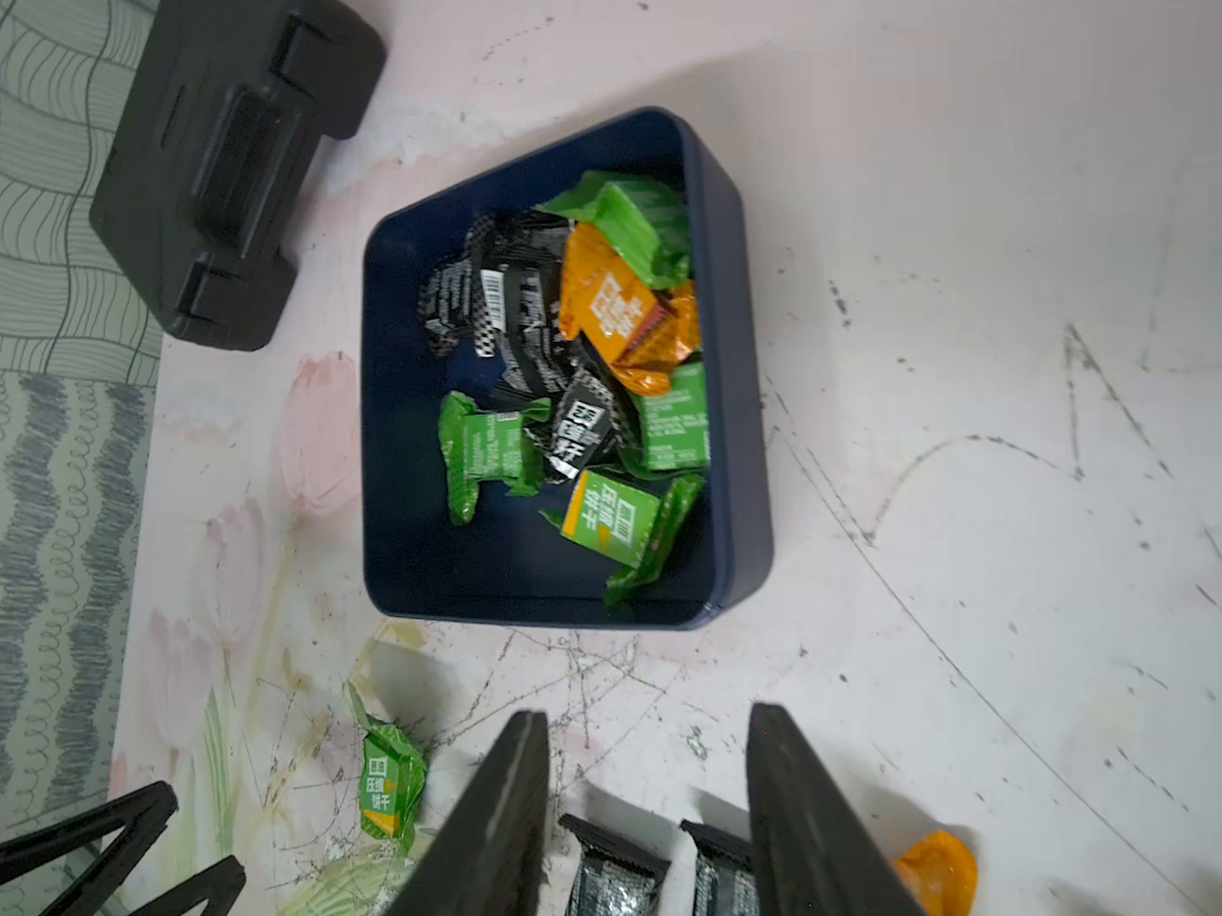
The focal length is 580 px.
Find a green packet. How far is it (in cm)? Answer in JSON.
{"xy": [634, 207], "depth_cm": 22.3}
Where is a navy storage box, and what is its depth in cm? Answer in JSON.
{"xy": [503, 570], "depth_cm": 30.6}
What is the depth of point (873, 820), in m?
0.217
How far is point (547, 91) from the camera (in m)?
0.323
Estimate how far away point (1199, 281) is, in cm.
18.6
